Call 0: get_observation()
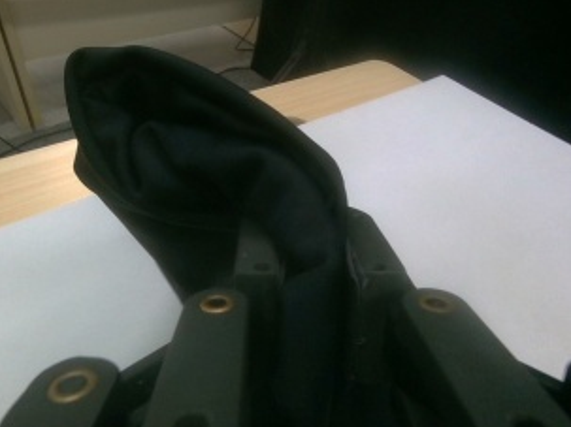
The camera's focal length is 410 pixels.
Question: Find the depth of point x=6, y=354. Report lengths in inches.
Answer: Point x=6, y=354 has a depth from the camera of 8.2 in.

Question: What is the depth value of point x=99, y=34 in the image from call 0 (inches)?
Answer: The depth of point x=99, y=34 in the image from call 0 is 50.8 in.

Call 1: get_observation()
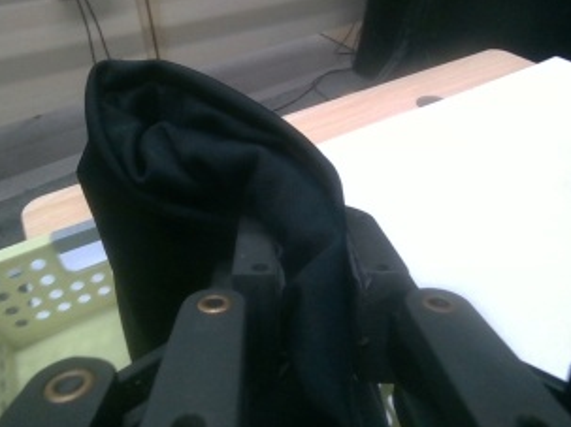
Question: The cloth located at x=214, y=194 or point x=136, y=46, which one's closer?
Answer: In the depth comparison of point x=136, y=46 and the cloth located at x=214, y=194, the closer one is the cloth located at x=214, y=194.

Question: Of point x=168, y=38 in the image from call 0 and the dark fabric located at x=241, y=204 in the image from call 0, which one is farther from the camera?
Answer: Between the dark fabric located at x=241, y=204 in the image from call 0 and point x=168, y=38 in the image from call 0, the greater distance from the camera belongs to point x=168, y=38 in the image from call 0.

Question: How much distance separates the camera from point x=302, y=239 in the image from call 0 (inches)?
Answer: The distance between the lens and point x=302, y=239 in the image from call 0 is 3.7 in.

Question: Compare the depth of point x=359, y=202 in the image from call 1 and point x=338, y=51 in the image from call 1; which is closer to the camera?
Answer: Of point x=359, y=202 in the image from call 1 and point x=338, y=51 in the image from call 1, the lower depth value goes to point x=359, y=202 in the image from call 1.

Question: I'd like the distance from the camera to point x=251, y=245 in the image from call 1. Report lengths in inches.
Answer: Relative to the camera, point x=251, y=245 in the image from call 1 sits at a depth of 3.5 in.

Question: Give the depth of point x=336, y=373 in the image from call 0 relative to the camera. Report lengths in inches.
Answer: Point x=336, y=373 in the image from call 0 is at a depth of 3.3 in.

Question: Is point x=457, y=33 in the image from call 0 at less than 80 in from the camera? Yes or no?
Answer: yes

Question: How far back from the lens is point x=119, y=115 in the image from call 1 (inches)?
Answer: From where the picture was taken, point x=119, y=115 in the image from call 1 is about 4.7 in away.

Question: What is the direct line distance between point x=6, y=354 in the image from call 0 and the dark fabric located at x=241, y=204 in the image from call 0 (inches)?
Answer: The vector from point x=6, y=354 in the image from call 0 to the dark fabric located at x=241, y=204 in the image from call 0 has a length of 7.3 in.

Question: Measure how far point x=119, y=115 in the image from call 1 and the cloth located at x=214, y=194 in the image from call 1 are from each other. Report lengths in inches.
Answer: As the crow flies, point x=119, y=115 in the image from call 1 to the cloth located at x=214, y=194 in the image from call 1 is 1.5 in.

